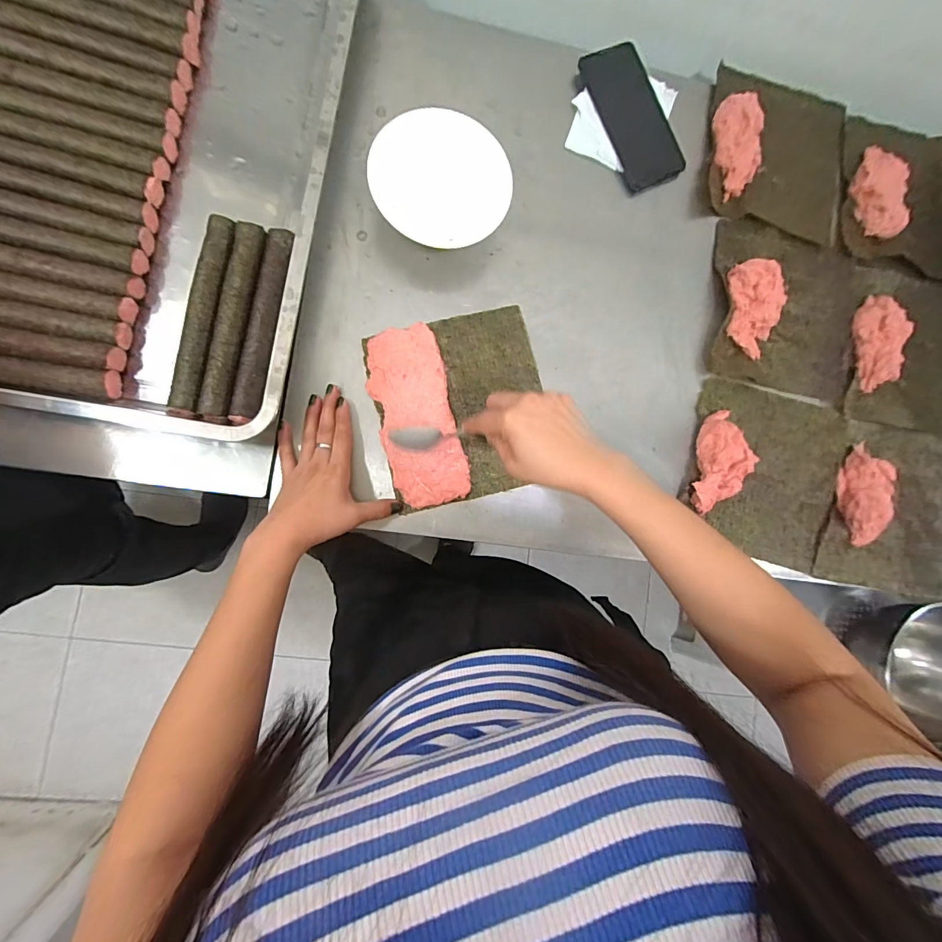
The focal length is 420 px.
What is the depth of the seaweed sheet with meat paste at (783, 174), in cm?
53.3
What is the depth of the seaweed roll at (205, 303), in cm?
43.2
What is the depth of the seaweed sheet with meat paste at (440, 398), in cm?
46.3
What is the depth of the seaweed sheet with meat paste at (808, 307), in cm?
51.9
